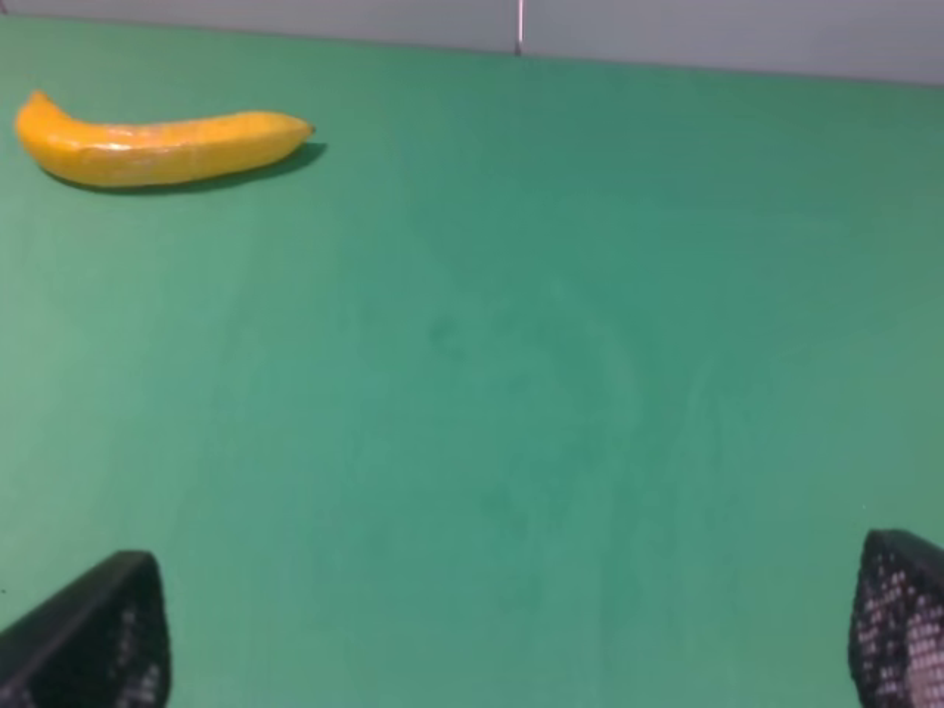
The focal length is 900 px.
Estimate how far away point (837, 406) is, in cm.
46.0
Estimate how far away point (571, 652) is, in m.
0.372
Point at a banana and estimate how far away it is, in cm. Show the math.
Position in the image: (155, 148)
Edge pixels: (18, 135), (283, 158)
Apparent size = sqrt((283 - 18)^2 + (158 - 135)^2) = 266 px
Real size: about 16.1 cm
Depth = focal length * real size / apparent size = 900 * 16.1 / 266 = 54.5 cm
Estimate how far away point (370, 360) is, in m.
0.475
